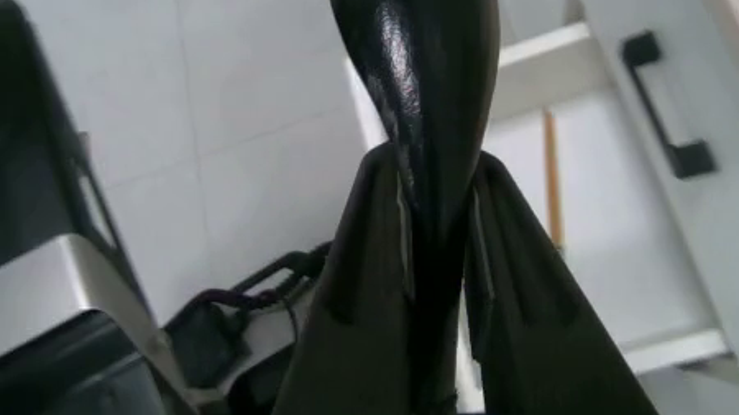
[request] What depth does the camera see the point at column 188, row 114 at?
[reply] 128.9 cm
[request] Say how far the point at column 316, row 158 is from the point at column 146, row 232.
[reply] 44.8 cm
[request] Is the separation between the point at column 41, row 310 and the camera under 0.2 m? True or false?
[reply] false
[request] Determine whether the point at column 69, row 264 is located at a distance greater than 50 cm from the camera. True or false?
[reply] false
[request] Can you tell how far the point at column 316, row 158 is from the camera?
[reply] 115.5 cm
